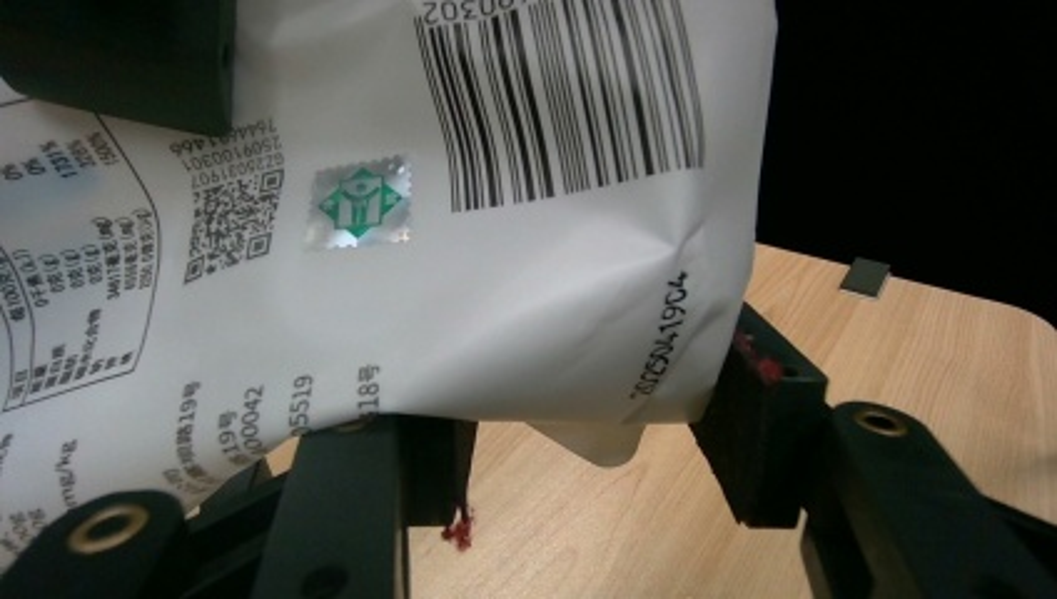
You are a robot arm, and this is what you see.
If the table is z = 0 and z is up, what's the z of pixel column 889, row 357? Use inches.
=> 0.0 inches
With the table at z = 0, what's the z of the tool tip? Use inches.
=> 4.4 inches
